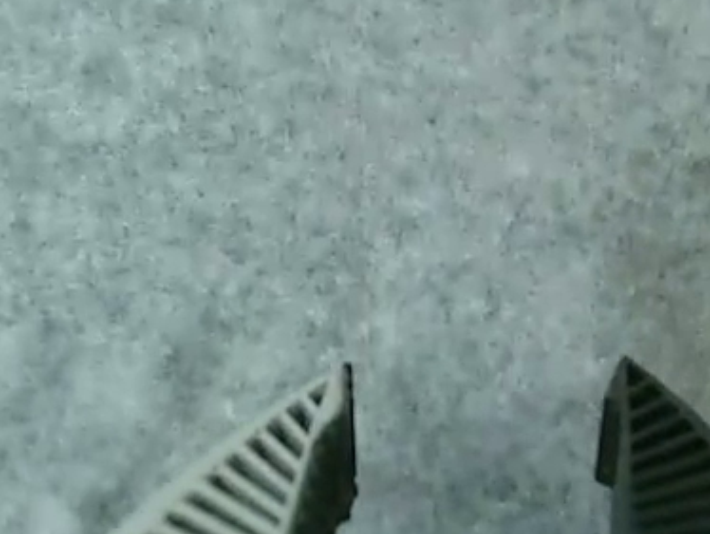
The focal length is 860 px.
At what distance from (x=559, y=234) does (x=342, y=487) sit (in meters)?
0.086

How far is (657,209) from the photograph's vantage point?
0.603ft

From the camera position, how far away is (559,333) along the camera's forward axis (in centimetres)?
17.5

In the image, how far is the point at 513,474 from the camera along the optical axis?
0.550 feet

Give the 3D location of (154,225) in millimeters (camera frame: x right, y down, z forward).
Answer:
(-41, -9, 184)

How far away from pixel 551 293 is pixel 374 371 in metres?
0.041

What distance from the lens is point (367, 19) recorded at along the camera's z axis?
0.198 m

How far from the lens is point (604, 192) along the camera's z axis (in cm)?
18.5

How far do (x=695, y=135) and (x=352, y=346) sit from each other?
0.302 feet

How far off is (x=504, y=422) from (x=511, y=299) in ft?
0.085

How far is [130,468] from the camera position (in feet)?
0.556

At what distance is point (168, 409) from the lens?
17.3 centimetres

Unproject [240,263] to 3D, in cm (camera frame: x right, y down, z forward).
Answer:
(-2.4, -0.1, 18.1)

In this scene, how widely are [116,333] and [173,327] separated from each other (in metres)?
0.011

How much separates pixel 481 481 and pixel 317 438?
67 mm

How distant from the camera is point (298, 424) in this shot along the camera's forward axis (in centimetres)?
11.5

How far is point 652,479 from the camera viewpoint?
0.100m

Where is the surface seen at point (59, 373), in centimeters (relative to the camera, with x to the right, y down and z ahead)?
(-5.7, 2.1, 17.5)
